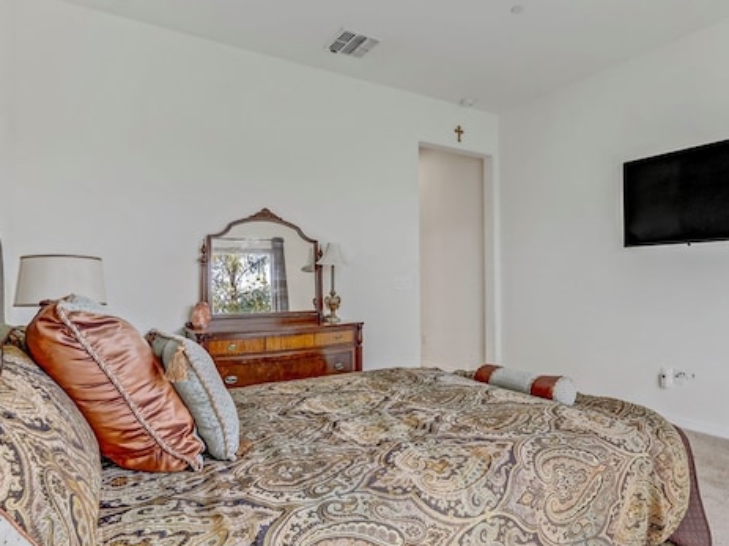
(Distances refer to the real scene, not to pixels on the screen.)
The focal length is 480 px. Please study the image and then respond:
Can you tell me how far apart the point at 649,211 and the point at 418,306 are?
2058mm

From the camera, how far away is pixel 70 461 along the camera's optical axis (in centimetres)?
87

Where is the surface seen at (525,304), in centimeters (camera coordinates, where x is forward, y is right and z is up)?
(469, 161, -32)

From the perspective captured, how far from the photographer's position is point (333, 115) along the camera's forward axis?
4.13m

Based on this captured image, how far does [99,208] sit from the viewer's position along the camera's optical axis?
10.8ft

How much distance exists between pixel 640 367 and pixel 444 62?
2.91 m

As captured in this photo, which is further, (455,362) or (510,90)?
(455,362)

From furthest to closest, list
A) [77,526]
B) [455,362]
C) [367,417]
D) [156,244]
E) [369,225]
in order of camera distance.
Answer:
[455,362] > [369,225] > [156,244] > [367,417] > [77,526]

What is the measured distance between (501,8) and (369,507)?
10.4 ft

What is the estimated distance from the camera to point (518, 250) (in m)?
4.77

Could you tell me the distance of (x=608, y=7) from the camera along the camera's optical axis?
10.1ft

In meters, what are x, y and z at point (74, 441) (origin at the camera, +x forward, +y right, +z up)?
(0.95, -0.55, -0.33)

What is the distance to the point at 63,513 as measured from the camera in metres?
0.76

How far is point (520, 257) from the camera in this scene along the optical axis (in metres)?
4.75

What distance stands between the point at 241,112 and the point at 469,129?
7.53ft

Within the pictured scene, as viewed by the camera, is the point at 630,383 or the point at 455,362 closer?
the point at 630,383

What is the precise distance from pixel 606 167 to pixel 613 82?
2.29 ft

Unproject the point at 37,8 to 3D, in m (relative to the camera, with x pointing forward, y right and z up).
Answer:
(3.13, -2.00, 1.62)

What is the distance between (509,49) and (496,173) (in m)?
1.53

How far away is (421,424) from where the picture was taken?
1519mm

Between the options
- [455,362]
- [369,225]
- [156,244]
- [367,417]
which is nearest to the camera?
[367,417]

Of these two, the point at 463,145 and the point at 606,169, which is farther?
the point at 463,145

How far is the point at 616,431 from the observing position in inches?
55.0
